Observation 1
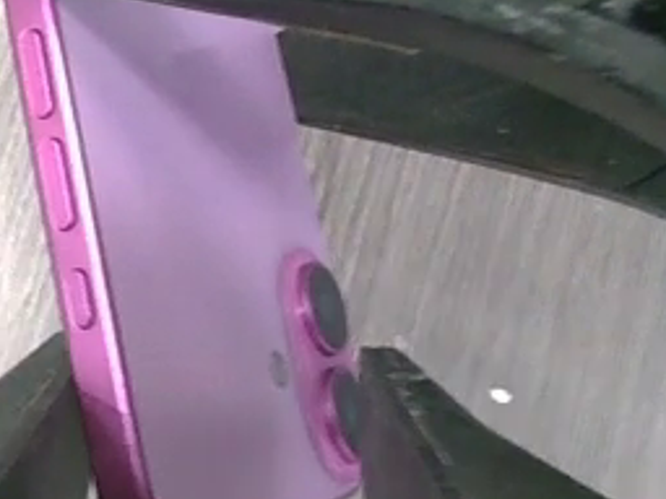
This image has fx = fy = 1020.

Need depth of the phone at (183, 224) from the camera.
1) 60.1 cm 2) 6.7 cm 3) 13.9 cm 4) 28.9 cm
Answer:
3) 13.9 cm
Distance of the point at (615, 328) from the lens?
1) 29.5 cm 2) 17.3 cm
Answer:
1) 29.5 cm
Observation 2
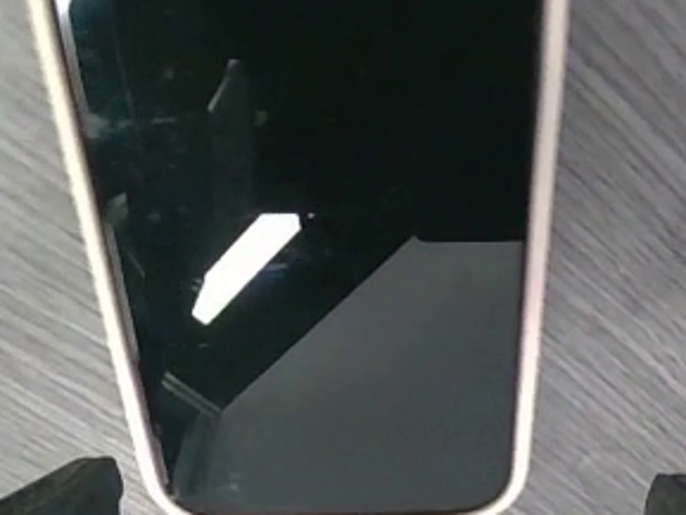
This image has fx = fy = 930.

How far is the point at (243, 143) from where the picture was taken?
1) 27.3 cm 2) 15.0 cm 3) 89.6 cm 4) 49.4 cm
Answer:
2) 15.0 cm
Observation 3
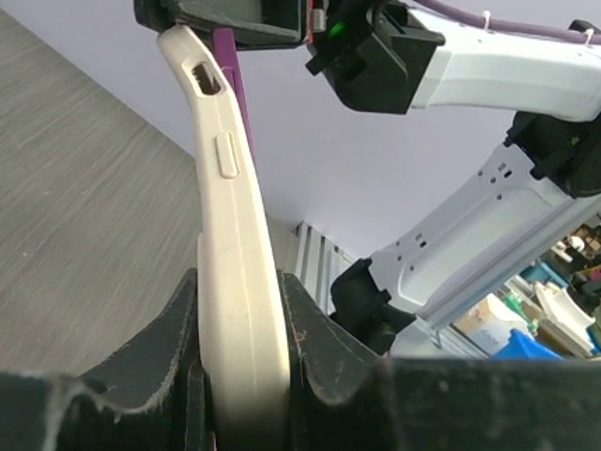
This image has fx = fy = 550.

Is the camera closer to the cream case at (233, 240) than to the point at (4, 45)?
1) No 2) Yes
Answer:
2) Yes
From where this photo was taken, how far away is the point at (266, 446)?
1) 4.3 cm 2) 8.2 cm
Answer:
2) 8.2 cm
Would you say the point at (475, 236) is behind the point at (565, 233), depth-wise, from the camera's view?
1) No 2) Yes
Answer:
1) No
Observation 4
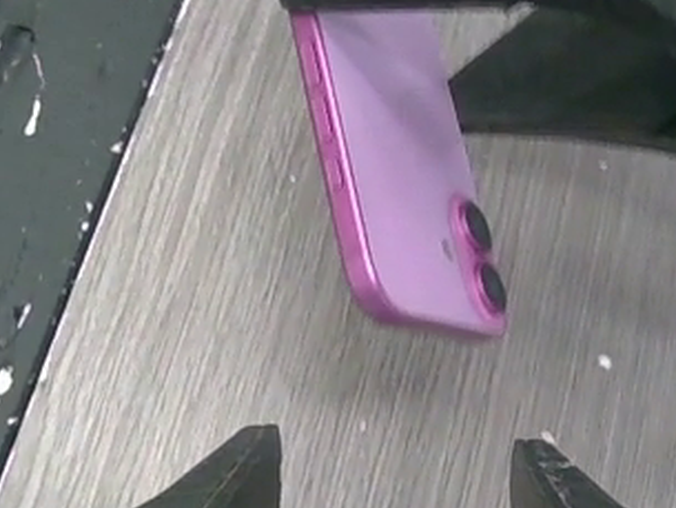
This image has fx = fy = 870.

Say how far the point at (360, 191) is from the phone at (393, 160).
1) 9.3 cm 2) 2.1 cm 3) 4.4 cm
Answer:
2) 2.1 cm
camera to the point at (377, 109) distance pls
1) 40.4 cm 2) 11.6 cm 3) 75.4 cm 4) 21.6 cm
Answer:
4) 21.6 cm
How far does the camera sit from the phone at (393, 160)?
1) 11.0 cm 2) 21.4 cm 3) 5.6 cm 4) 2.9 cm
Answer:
2) 21.4 cm
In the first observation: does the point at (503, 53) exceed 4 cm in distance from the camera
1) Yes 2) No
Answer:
1) Yes
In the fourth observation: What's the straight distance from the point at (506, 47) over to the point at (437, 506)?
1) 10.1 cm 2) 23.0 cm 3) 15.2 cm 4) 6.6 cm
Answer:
3) 15.2 cm
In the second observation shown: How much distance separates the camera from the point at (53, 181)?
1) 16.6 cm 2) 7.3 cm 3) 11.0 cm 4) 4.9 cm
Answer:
1) 16.6 cm
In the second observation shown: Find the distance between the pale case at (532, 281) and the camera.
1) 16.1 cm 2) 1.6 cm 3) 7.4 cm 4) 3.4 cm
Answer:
1) 16.1 cm
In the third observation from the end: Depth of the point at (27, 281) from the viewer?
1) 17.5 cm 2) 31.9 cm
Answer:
1) 17.5 cm
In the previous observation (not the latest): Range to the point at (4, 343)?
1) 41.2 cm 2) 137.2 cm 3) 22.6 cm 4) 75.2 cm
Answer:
1) 41.2 cm
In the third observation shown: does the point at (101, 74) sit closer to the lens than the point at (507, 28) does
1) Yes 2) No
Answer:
2) No
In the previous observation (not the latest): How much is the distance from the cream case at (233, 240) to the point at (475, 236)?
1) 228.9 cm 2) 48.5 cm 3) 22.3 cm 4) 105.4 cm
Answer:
2) 48.5 cm
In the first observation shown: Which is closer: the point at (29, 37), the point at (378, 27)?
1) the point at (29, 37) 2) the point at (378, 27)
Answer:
2) the point at (378, 27)
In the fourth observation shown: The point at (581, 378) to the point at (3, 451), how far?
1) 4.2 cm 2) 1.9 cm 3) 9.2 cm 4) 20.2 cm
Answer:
4) 20.2 cm
